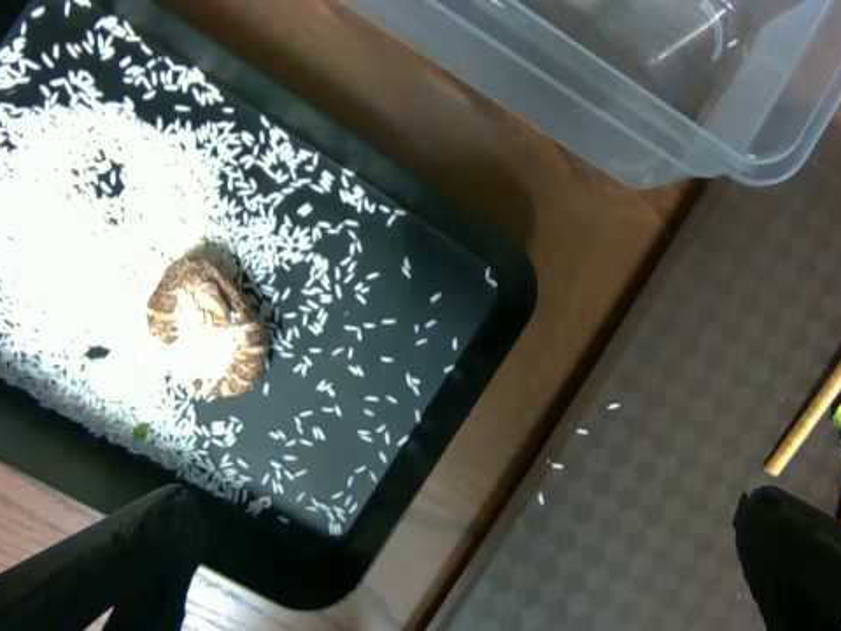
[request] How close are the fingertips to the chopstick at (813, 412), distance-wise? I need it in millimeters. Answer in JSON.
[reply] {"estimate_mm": 284}
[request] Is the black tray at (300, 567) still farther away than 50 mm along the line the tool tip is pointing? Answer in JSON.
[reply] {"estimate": true}
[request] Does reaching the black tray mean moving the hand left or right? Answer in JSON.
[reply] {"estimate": "left"}
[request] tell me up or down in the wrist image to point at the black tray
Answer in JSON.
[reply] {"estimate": "down"}
